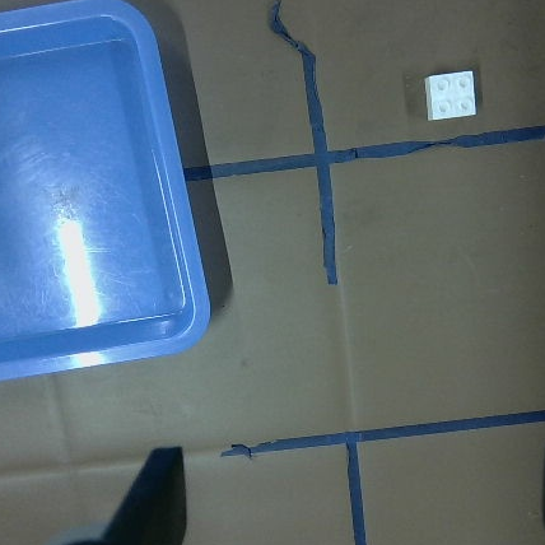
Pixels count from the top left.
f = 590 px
[INFO] camera-to-blue tray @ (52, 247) distance (millimetres): 470
[INFO] end effector aim correction toward the blue tray (millimetres): left: 223 / up: 21
